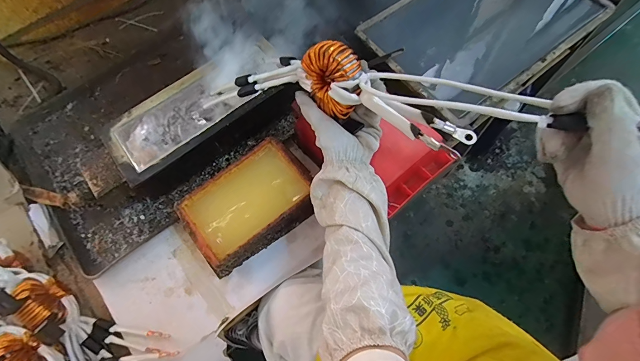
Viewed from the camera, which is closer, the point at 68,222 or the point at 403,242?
the point at 68,222

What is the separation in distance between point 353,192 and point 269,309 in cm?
21.3

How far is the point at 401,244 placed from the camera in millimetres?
1348

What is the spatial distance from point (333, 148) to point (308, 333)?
0.817 feet

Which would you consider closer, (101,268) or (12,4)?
(101,268)

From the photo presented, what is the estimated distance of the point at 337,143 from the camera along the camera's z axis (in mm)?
437

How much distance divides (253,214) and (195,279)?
0.486ft

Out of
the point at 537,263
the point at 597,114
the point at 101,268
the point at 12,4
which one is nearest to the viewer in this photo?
the point at 597,114

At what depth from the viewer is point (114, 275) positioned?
537 mm

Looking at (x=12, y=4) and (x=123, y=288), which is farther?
(x=12, y=4)

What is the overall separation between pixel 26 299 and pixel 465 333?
0.622 meters

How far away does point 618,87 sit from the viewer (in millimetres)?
261

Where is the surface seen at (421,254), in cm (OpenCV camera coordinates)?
(41.4, 30.3, 133.4)

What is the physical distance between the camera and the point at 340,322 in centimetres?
31.6

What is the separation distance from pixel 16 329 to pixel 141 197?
0.247 meters

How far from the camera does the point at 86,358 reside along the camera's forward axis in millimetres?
509

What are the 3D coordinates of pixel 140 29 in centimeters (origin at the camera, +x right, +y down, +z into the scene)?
(-42.3, -35.6, 77.1)

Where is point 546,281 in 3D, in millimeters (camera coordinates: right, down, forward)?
(856, 383, 1236)

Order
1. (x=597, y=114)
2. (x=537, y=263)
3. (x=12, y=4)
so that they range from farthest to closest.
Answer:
(x=537, y=263), (x=12, y=4), (x=597, y=114)

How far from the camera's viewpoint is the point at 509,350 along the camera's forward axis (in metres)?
0.429

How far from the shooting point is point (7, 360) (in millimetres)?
421

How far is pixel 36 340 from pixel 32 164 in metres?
0.339

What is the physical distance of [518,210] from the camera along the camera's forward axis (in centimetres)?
132.8
